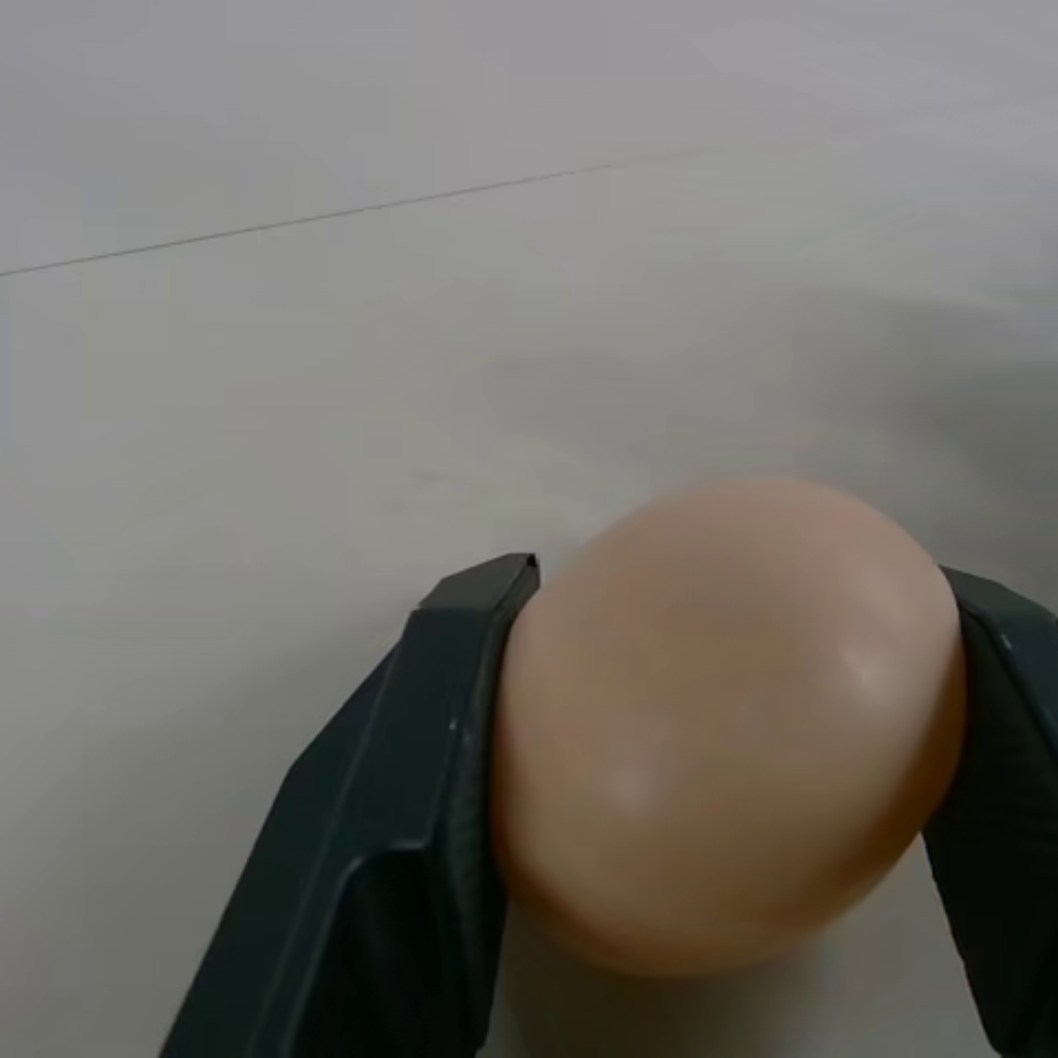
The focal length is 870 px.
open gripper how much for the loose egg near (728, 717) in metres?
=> around 0.038 metres
